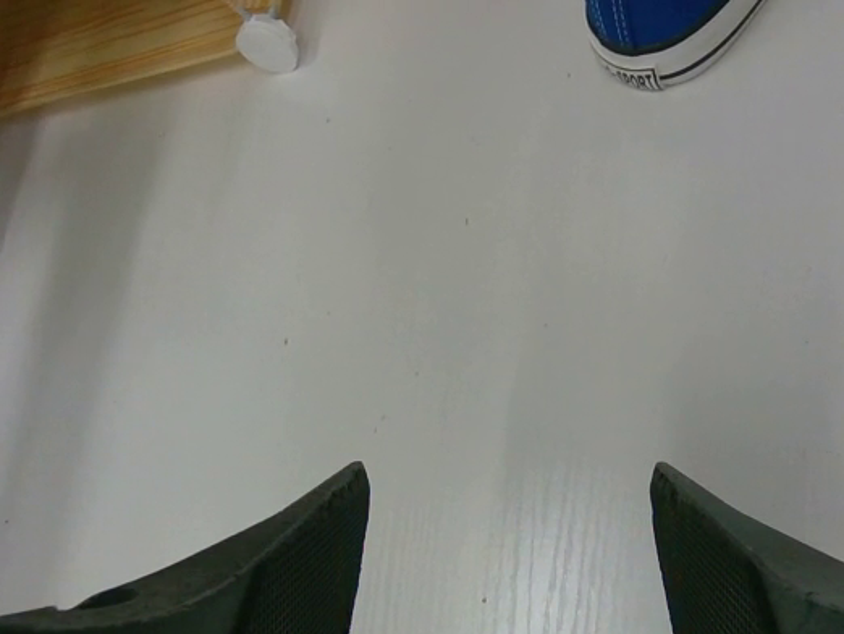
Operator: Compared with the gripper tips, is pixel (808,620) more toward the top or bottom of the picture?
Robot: bottom
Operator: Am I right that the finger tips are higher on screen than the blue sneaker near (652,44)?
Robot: no
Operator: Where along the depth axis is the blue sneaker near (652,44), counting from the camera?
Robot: 264 mm
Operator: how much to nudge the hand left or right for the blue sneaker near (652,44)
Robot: right: 61 mm
